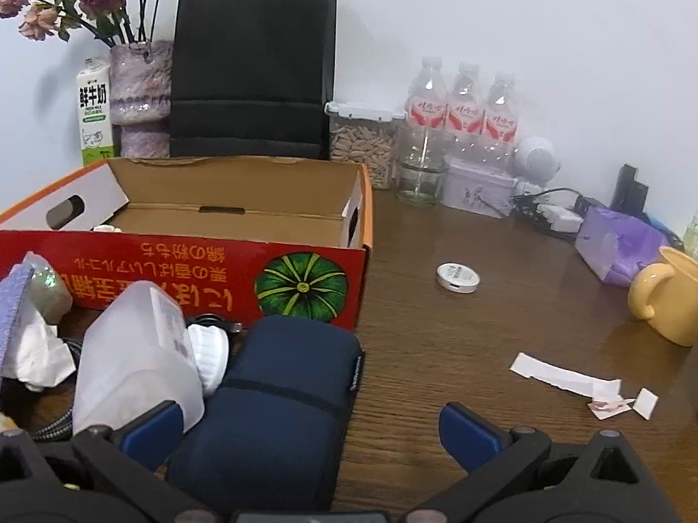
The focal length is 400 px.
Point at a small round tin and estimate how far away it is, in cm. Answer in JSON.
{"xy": [458, 277], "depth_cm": 34.3}
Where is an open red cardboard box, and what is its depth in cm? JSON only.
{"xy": [185, 273], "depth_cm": 25.0}
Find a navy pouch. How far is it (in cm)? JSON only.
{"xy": [280, 395], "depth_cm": 18.9}
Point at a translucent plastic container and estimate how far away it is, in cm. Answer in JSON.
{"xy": [137, 358], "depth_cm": 16.0}
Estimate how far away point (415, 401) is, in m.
0.23
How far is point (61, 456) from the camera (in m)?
0.07
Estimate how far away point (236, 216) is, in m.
0.45
